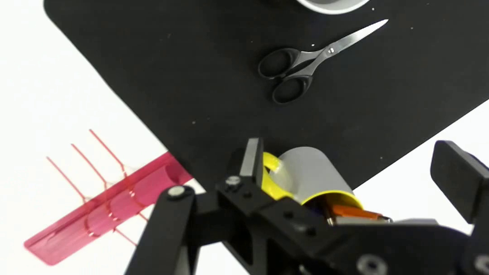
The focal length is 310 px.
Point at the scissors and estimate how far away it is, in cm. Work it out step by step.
Pixel: (276, 66)
Edge pixels: (279, 78), (387, 20)
Apparent size = √((387 − 279)² + (78 − 20)²) = 123 px
True size ≈ 13.9 cm
Depth = focal length × true size / apparent size = 310 × 13.9 / 123 = 35.0 cm
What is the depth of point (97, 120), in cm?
31.7
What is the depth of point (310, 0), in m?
0.320
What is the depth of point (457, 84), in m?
0.397
